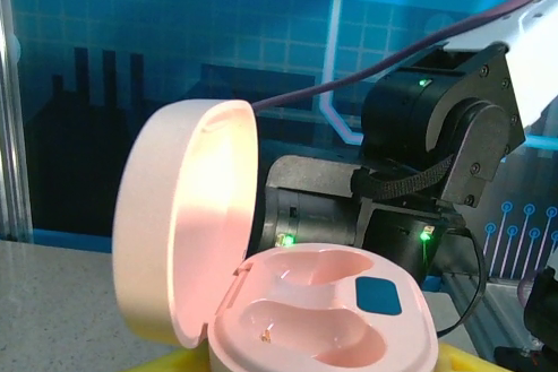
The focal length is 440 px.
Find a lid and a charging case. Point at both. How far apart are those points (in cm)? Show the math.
Lid: at (169, 162), depth: about 6.8 cm
Charging case: at (319, 332), depth: about 7.7 cm
Gap across the image: about 3.7 cm
Depth gap = 7.7 - 6.8 = 0.9 cm
Total distance = sqrt(gap across the image^2 + depth gap^2) = sqrt(3.7^2 + 0.9^2) = 3.8 cm
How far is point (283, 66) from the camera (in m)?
0.658
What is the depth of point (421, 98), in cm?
23.0
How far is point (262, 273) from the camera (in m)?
0.089
